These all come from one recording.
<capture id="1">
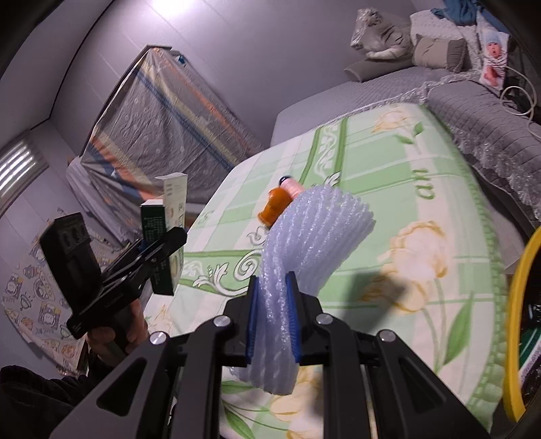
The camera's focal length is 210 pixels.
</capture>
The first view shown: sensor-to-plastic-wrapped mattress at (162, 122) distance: 129.0 centimetres
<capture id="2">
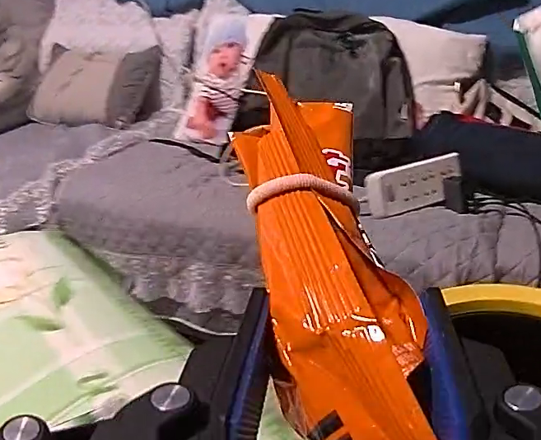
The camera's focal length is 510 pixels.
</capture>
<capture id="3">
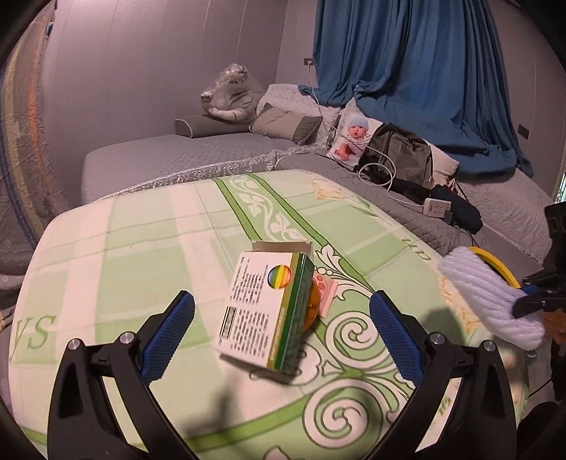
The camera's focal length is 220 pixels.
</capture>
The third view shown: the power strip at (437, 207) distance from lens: 78.1 centimetres
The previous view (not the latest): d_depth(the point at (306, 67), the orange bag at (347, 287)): 103.9 centimetres
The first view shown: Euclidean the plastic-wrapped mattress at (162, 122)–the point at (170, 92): 25.4 centimetres
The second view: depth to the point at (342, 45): 114.3 centimetres
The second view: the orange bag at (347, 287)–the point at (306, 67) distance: 110.5 centimetres
